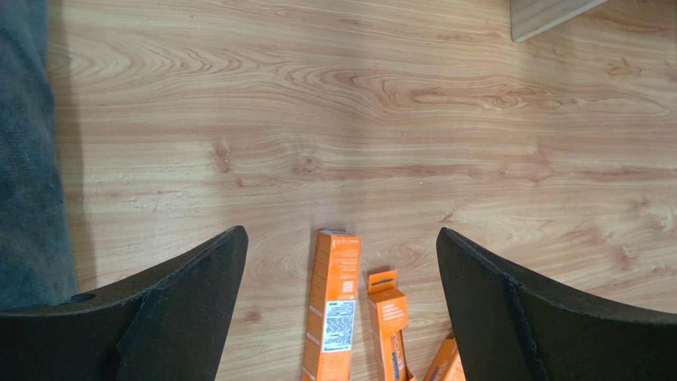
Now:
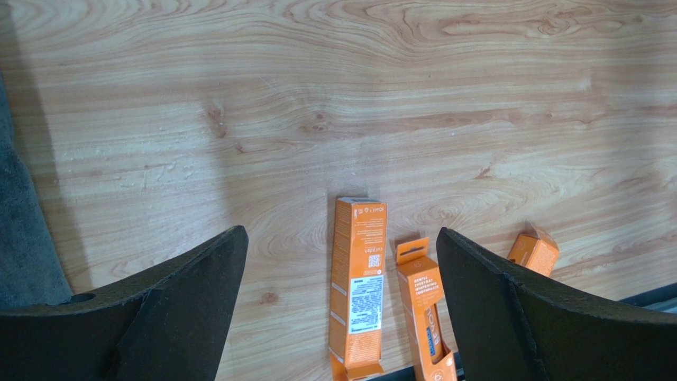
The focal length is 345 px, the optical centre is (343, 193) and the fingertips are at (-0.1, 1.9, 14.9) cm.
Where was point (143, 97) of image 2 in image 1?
[164, 135]
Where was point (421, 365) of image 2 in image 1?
out of view
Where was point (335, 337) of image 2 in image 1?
[309, 357]
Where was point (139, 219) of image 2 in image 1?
[147, 237]
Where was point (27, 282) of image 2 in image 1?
[52, 280]
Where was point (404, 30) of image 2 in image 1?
[382, 96]
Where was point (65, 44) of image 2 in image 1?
[108, 89]
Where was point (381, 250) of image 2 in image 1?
[354, 277]
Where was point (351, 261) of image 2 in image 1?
[327, 285]
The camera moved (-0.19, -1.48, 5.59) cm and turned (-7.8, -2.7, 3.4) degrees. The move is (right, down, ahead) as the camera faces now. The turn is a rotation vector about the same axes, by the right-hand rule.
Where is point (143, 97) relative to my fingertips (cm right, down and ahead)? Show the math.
Match in image 1: (164, 135)
Lens distortion: small
Corrected for the turn = (164, 135) rotated by (7.8, 2.7, -3.4) degrees = (175, 98)
Shift in x = 175 - 143 = 32 px
Pixels from centre = 175 - 343 = -168 px
Depth = (focal length · move right - pixels from centre · move ahead) / shift = (345 · (-0.19) - (-168) · 5.59) / 32 = (-65.55 - (-939.12)) / 32 = 873.57 / 32 = 27.3 cm
Right of the camera ≈ -16.1 cm
Down from the camera ≈ -7.7 cm
From the fingertips = (right, down, depth) - fingertips = (-16.1, -7.7, 27.3) - (-0.1, 1.9, 14.9) = (-16.0, -9.6, 12.4) cm
If I closed now, would that point be between the fingertips? no
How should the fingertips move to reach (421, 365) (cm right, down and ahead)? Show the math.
Match in image 1: out of view, so can't triangulate
Estimated depth ≈ 34.8 cm
Right of the camera ≈ 8.0 cm
Down from the camera ≈ 17.5 cm
From the fingertips = (right, down, depth) - fingertips = (8.0, 17.5, 34.8) - (-0.1, 1.9, 14.9) = (8.1, 15.6, 19.9) cm
If I closed now, would that point be between the fingertips? no
